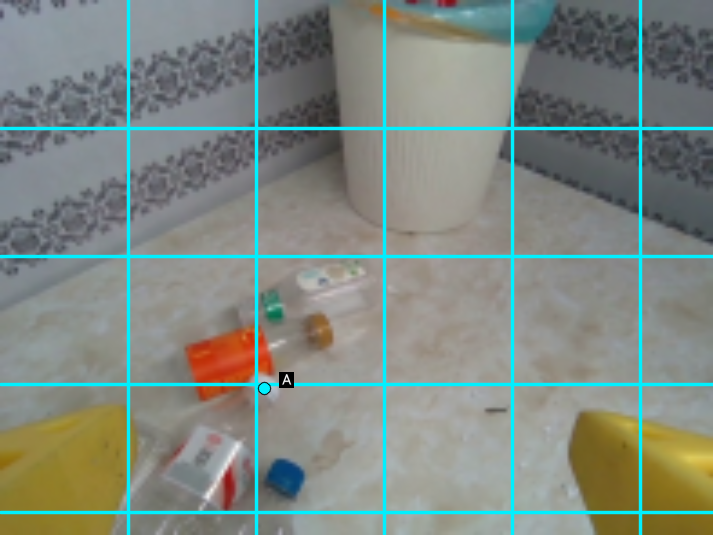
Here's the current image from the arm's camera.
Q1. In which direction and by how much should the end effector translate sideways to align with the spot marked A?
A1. left: 0.083 m

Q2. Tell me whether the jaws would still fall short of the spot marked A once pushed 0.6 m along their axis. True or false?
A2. false

